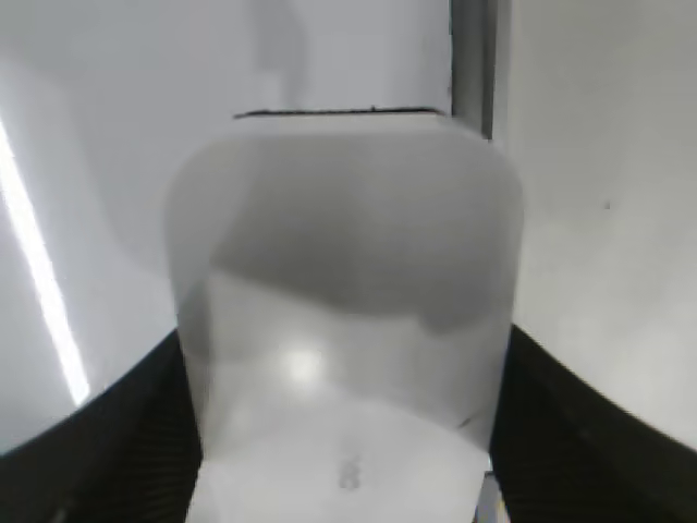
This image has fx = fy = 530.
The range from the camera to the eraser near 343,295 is 0.10m.
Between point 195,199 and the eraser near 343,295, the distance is 0.03m.
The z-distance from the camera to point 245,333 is 0.10m.
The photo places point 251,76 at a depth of 0.17m.
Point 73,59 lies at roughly 0.17m from the camera.
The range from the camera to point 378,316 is 0.10m.
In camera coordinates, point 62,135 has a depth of 0.18m.
